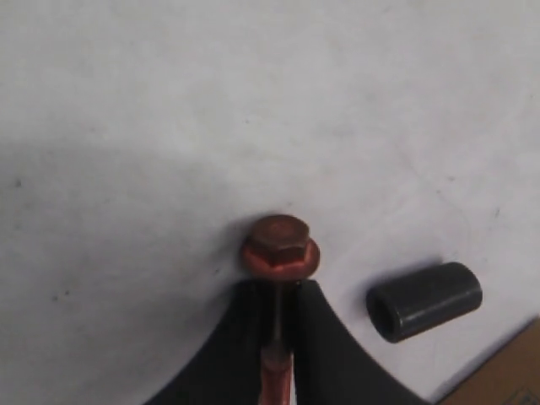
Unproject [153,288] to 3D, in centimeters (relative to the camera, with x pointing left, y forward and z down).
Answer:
(3.3, 11.4, 2.8)

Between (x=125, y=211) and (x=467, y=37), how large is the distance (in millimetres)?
104

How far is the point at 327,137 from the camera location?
115 millimetres

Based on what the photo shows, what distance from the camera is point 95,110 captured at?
88 millimetres

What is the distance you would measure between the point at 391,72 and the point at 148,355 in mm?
107

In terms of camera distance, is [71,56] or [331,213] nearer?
[71,56]

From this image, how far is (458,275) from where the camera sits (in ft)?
0.480

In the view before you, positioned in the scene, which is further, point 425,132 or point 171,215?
point 425,132

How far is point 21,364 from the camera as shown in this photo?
108 mm

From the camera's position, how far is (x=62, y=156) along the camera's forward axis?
8.9cm

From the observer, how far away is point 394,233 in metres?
0.144

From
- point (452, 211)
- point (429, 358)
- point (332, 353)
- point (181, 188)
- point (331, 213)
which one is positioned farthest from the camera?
point (429, 358)

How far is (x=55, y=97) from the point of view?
8.4cm

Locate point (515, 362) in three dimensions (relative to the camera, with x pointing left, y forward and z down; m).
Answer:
(-0.111, 0.190, 0.081)

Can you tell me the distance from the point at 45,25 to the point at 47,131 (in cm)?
2.1

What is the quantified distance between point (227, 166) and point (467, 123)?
0.265 feet

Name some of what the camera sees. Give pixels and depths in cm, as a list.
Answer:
- loose black sleeve (425, 300): 14.0 cm
- copper bolt (278, 246): 10.1 cm

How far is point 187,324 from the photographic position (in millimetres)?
125
